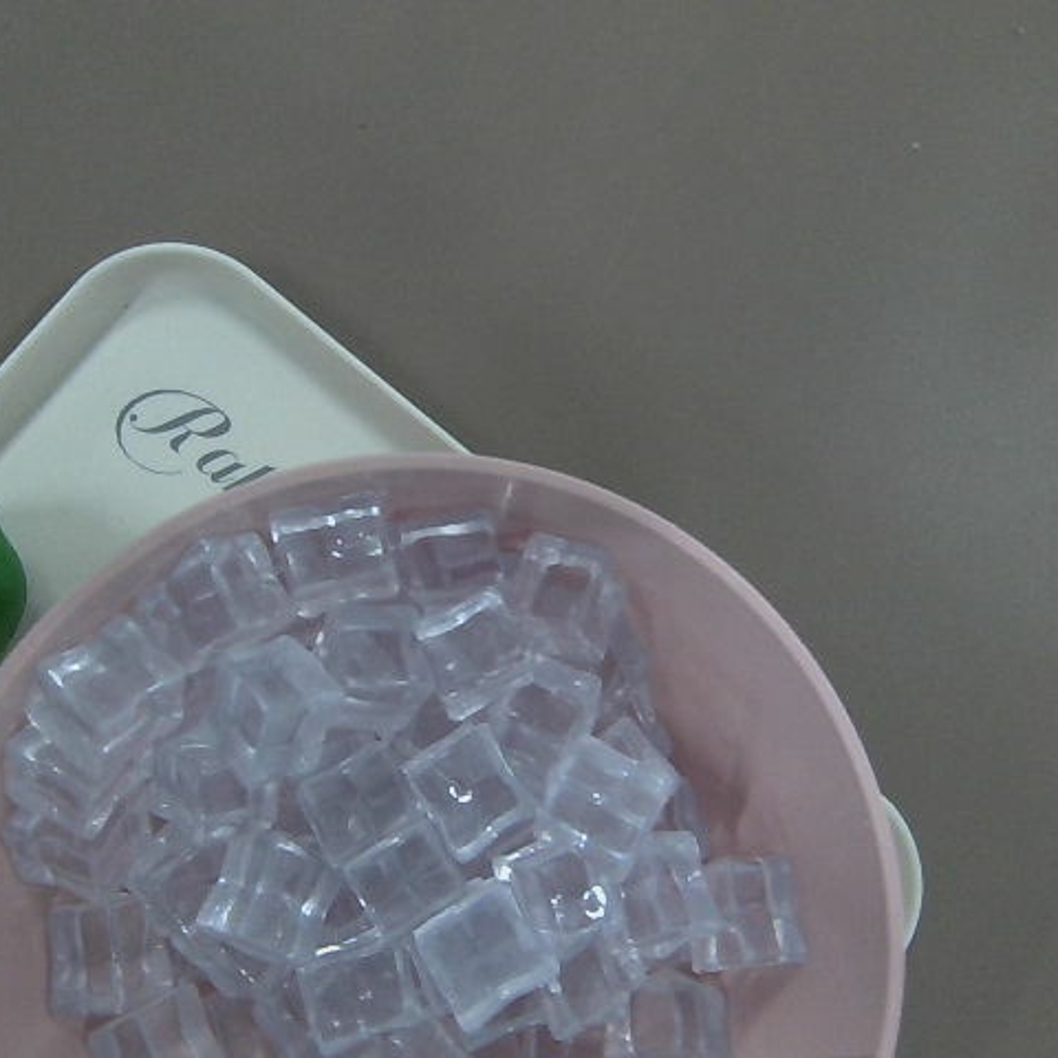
Could you tell me the width of the ice in centimetres? -> 2.0 centimetres
Looking at this photo, what's the depth of the ice in centimetres? -> 23.0 centimetres
